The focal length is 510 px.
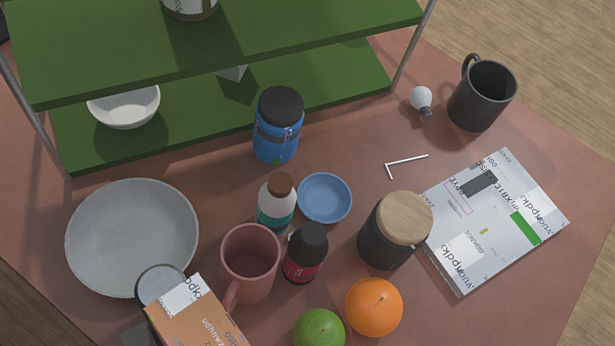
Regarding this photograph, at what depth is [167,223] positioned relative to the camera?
69.2 centimetres

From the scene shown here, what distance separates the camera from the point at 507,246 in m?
0.73

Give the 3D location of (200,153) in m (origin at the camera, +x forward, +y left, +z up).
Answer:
(0.755, 0.156, 0.029)

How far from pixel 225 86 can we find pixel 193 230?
0.24m

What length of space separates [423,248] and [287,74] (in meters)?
0.35

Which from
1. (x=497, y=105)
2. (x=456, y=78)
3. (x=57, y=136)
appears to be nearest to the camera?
(x=57, y=136)

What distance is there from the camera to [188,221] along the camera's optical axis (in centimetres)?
68.0

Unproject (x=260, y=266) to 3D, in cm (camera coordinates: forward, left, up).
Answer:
(68.4, 6.2, -12.4)

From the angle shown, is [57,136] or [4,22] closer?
[57,136]

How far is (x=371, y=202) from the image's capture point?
2.483 ft

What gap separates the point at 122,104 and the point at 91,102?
0.146 feet

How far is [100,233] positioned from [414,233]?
15.79 inches

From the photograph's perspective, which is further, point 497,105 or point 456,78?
point 456,78

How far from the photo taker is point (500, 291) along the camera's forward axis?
0.72 metres

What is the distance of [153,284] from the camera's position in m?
0.53

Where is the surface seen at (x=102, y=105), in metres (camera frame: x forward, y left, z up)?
(0.739, 0.293, 0.096)

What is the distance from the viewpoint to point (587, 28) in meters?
2.14

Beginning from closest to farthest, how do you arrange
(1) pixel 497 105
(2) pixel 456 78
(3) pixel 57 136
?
(3) pixel 57 136, (1) pixel 497 105, (2) pixel 456 78

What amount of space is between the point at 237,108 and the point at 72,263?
1.034 ft

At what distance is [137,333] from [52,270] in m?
0.15

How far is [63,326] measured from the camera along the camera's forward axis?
131.7 cm

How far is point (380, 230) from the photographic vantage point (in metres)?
0.63

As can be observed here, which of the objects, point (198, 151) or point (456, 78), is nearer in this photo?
point (198, 151)
